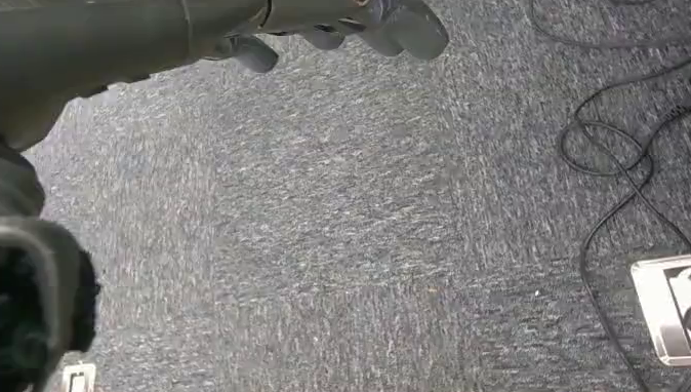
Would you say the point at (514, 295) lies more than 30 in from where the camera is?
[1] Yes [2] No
2

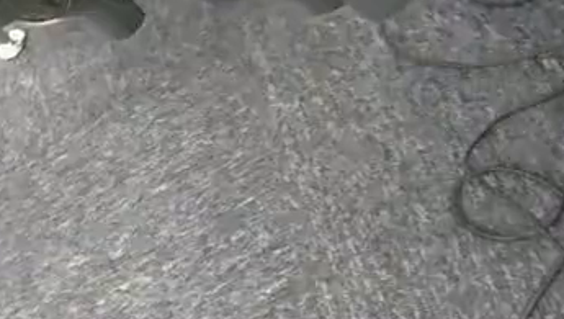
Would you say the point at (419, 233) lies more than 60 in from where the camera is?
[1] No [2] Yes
1

